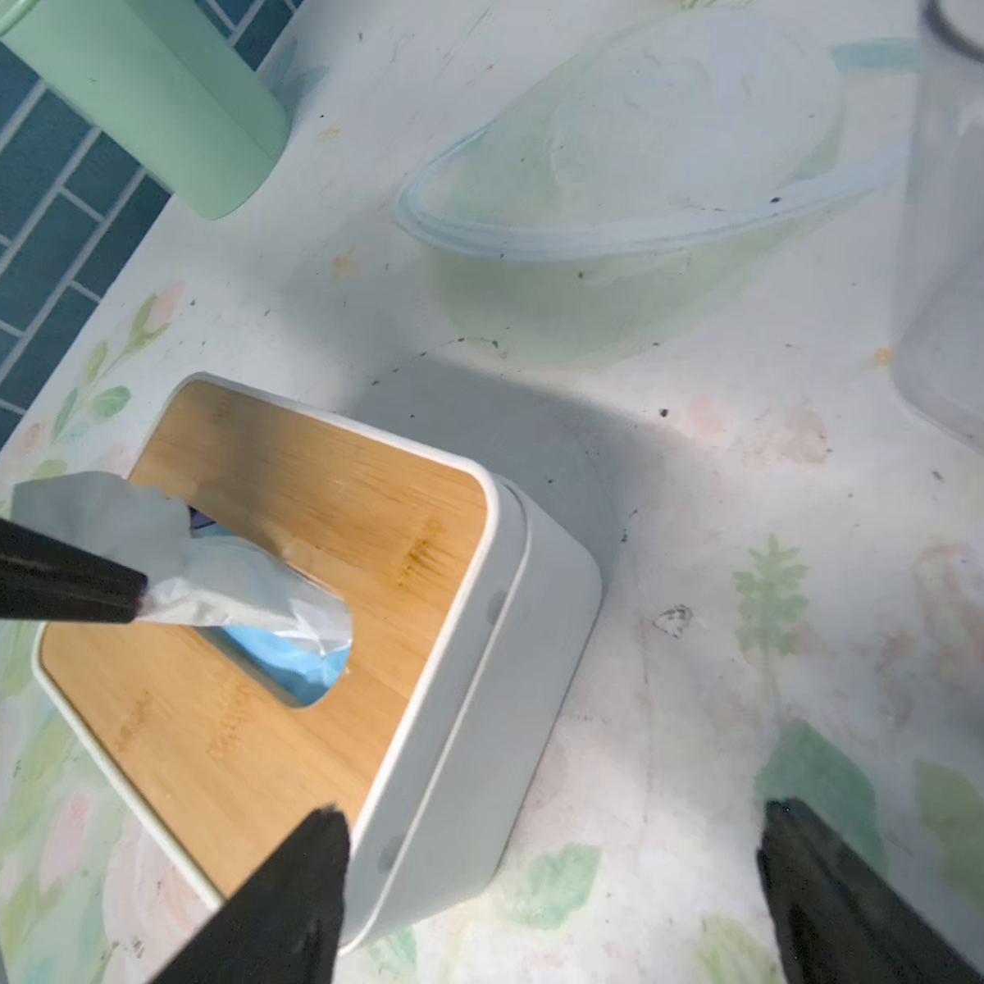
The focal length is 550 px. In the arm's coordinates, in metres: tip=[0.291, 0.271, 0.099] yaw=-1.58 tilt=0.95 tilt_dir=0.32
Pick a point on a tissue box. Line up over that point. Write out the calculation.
Tissue box: pixel (464, 582)
Going straight down, the gripper lands at: (663, 804)
Gap right in the picture ≈ -0.027 m
Gap up in the picture ≈ 0.048 m
Picture right, in the arm's axes = (cos(yaw), sin(yaw)) = (cos(-1.58), sin(-1.58)) = (-0.009, -1.000)
Picture up, in the arm's axes = (-sin(yaw), cos(yaw)) = (1.000, -0.009)
Move = gap right · picture right + gap up · picture up = -0.027 · (-0.009, -1.000) + 0.048 · (1.000, -0.009) = (0.048, 0.027) m
Goal = tip + move = (0.291, 0.271) + (0.048, 0.027) = (0.339, 0.298) m
Length of the move = √(0.048² + 0.027²) = 0.055 m
Lined up already (within 0.02 m)? 0.055 ≥ 0.02, so no
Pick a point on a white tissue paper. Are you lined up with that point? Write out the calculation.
White tissue paper: pixel (218, 582)
Going straight down, the gripper lands at: (663, 804)
Gap right in the picture ≈ -0.091 m
Gap up in the picture ≈ 0.049 m
Picture right, in the arm's axes = (cos(yaw), sin(yaw)) = (cos(-1.58), sin(-1.58)) = (-0.009, -1.000)
Picture up, in the arm's axes = (-sin(yaw), cos(yaw)) = (1.000, -0.009)
Move = gap right · picture right + gap up · picture up = -0.091 · (-0.009, -1.000) + 0.049 · (1.000, -0.009) = (0.050, 0.091) m
Goal = tip + move = (0.291, 0.271) + (0.050, 0.091) = (0.341, 0.362) m
Length of the move = √(0.050² + 0.091²) = 0.104 m
Lined up (within 0.02 m)? 0.104 ≥ 0.02, so no
